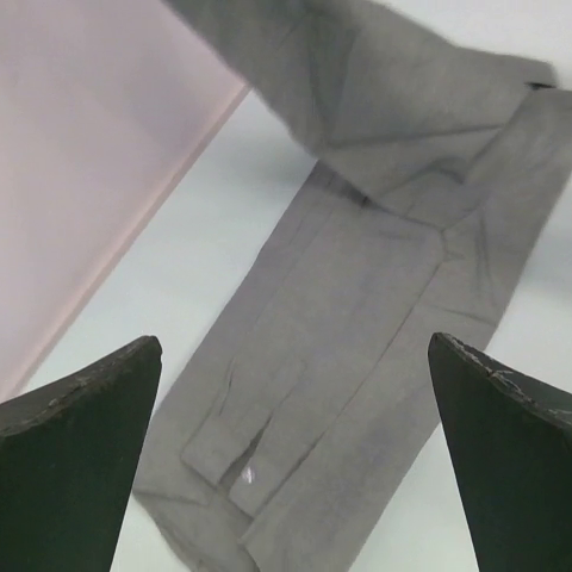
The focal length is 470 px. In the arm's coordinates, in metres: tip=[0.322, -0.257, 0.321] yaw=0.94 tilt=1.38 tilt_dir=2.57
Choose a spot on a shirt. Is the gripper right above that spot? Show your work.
Shirt: at (355, 298)
Spot straight below the gripper: (399, 458)
Error right in the image ≈ -0.027 m
Error up in the image ≈ 0.156 m
Image right, in the arm's axes = (cos(yaw), sin(yaw)) = (cos(0.94), sin(0.94)) = (0.590, 0.808)
Image up, in the arm's axes = (-sin(yaw), cos(yaw)) = (-0.808, 0.590)
Move = error right * image right + error up * image up = -0.027 * (0.590, 0.808) + 0.156 * (-0.808, 0.590) = (-0.142, 0.070) m
New position = tip + move = (0.322, -0.257) + (-0.142, 0.070) = (0.180, -0.187) m
Length of the move = sqrt((-0.142)^2 + 0.070^2) = 0.158 m
Lined up (within 0.02 m)? 0.158 >= 0.02, so no
